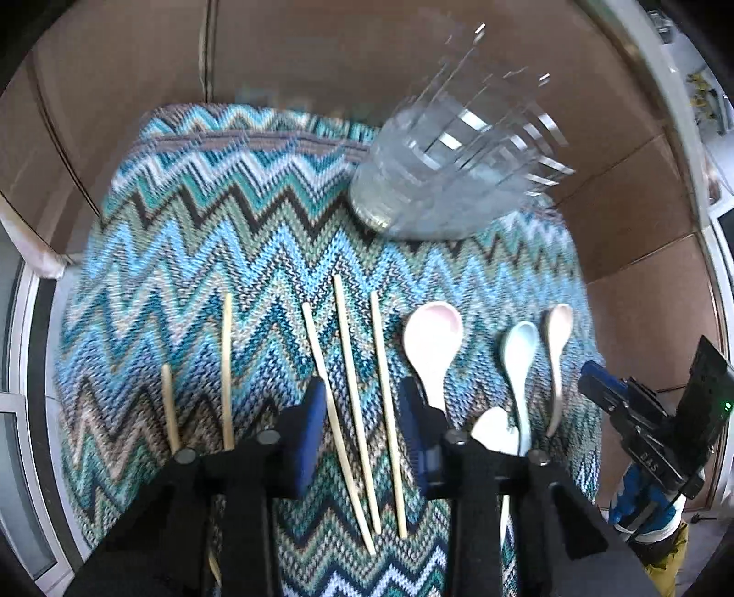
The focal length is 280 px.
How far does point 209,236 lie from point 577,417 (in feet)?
1.435

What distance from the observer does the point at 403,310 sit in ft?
0.703

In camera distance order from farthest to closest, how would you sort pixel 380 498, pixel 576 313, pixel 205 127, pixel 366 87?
pixel 576 313
pixel 366 87
pixel 205 127
pixel 380 498

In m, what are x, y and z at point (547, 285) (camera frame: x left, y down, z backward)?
(-0.228, -0.030, -0.294)

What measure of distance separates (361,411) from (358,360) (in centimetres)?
3.5

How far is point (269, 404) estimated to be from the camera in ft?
0.536

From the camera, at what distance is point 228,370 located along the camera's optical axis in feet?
0.522

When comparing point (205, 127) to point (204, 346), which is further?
point (205, 127)

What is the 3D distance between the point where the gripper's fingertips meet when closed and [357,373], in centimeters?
6.0

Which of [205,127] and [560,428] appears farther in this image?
[560,428]

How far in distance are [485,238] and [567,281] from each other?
0.165 metres

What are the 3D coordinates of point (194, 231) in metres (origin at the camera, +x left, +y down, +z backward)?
(0.122, -0.056, -0.173)

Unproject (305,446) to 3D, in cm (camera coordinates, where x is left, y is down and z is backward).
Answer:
(1.8, 4.3, -7.9)

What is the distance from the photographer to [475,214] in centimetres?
19.9

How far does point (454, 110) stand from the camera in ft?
0.400

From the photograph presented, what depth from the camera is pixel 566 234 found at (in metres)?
0.357

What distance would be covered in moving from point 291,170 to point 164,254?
0.407 ft

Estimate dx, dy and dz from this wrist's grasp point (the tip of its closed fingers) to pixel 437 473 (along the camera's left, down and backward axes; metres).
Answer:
(-0.021, 0.012, 0.062)

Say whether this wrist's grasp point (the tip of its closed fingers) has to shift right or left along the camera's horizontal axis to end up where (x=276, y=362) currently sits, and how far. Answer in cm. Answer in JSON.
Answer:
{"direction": "left", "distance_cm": 5.5}

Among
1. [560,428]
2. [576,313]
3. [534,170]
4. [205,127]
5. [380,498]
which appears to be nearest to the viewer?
[534,170]

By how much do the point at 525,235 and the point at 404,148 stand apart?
0.238m

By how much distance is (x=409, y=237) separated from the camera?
0.226 meters

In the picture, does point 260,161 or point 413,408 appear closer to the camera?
point 413,408

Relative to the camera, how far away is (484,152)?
0.449 ft

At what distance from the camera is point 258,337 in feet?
0.566

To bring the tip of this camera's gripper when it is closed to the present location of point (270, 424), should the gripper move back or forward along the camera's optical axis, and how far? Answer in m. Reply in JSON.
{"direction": "forward", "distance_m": 0.030}

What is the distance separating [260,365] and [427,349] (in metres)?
0.115
